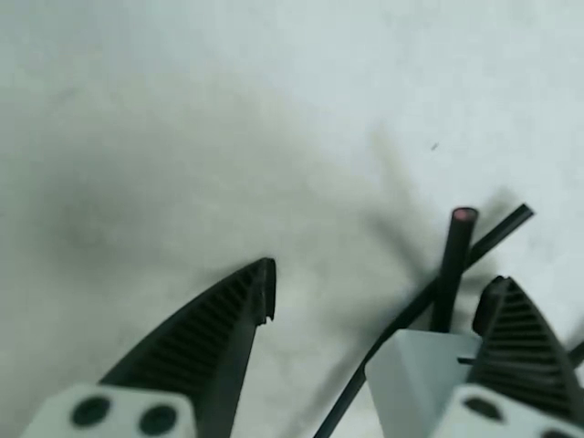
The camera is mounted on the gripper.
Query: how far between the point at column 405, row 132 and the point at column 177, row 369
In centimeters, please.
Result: Roughly 8.0 cm in a straight line.
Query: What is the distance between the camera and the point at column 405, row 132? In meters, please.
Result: Roughly 0.111 m.
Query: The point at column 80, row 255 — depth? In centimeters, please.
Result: Estimated at 12.7 cm.
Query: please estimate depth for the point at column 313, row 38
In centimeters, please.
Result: I'd estimate 10.2 cm.
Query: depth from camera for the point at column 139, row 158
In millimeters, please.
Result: Approximately 115 mm.
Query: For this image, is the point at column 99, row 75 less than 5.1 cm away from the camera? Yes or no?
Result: No.
